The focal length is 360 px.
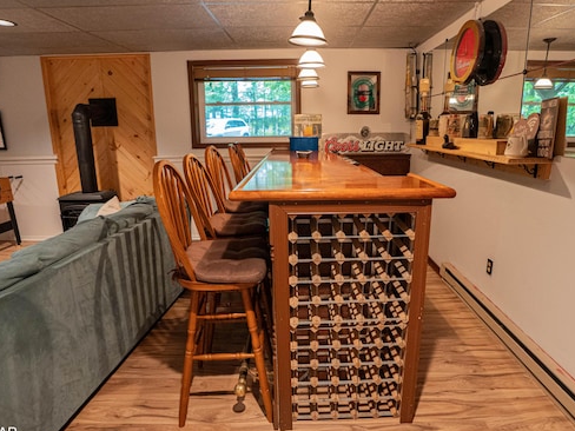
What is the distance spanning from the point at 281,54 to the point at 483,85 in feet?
7.98

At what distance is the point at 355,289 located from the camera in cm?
148

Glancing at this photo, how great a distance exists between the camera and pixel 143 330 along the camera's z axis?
230 cm

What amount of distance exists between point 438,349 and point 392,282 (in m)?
0.92

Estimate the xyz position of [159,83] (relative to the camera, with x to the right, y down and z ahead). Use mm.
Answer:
(-1478, -1549, 4188)

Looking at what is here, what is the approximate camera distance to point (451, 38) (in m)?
2.88

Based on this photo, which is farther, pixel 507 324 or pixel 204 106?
pixel 204 106

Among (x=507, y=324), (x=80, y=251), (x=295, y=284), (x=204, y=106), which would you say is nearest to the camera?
(x=295, y=284)

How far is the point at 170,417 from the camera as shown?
5.68ft

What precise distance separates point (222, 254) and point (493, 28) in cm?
215

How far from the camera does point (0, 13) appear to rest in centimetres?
275

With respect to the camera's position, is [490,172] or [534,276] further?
[490,172]

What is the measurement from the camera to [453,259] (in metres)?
3.08

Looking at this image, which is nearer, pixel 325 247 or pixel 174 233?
pixel 174 233

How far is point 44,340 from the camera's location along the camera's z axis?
4.90ft

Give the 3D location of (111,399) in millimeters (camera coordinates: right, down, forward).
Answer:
(-872, 916, 1858)

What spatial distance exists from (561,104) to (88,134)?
431 cm

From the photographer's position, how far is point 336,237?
52.4 inches

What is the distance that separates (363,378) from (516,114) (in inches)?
67.5

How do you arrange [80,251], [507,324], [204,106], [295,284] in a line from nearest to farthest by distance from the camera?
[295,284] → [80,251] → [507,324] → [204,106]

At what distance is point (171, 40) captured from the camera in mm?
3600

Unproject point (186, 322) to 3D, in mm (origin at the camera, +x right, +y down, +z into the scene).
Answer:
(-696, 741, 2556)

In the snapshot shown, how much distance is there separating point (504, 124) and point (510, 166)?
0.88ft
